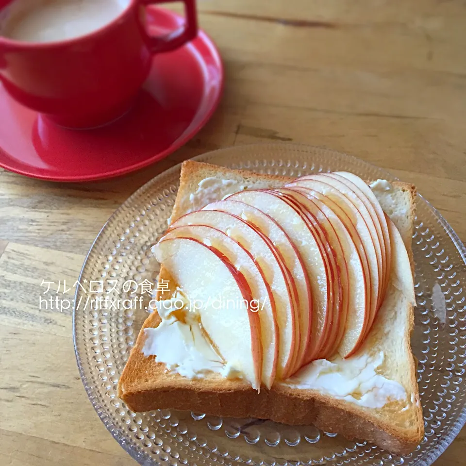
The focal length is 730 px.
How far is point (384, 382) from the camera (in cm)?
31.2
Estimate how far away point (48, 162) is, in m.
0.397
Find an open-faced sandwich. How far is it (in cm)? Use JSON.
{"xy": [286, 304], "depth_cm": 30.8}
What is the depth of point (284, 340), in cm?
30.6
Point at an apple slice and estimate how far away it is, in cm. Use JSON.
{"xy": [307, 253], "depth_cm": 32.2}
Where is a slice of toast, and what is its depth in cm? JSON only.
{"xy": [283, 396], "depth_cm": 31.1}
